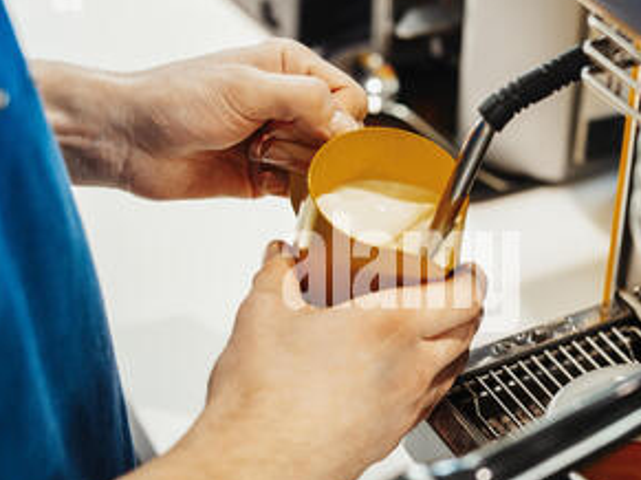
* **the steam wand width estimate (centimetres):** 1.6
* **more distant of the steam wand / the metal drip tray grate at <542, 377>:** metal drip tray grate
* **estimated 3D distance, the metal drip tray grate at <542, 377> to the steam wand at <494, 126> (centimetres):** 20.6
